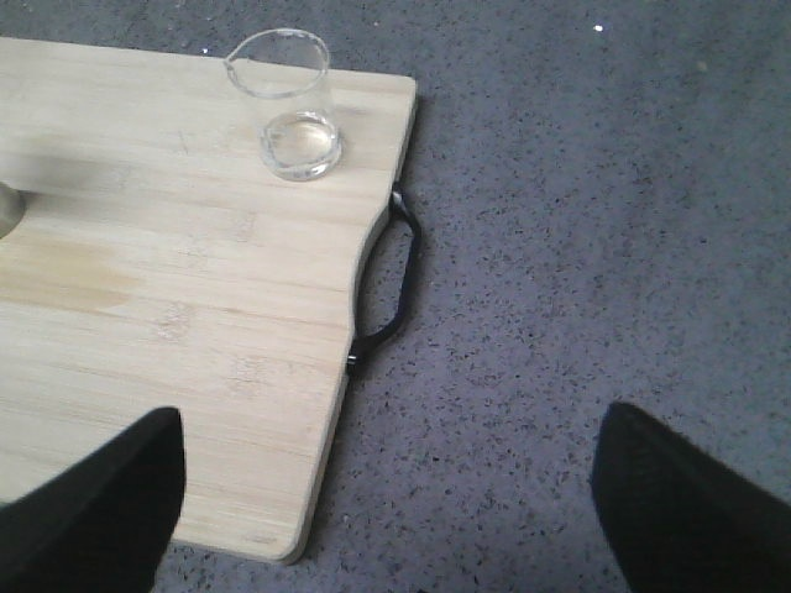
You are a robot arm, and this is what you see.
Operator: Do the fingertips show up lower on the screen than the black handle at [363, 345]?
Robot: Yes.
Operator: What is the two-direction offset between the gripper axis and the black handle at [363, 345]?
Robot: 1.5cm to the left, 5.1cm down.
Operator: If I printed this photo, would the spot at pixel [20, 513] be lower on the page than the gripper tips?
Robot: Yes.
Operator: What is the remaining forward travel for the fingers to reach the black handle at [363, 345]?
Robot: Approximately 14.8cm.
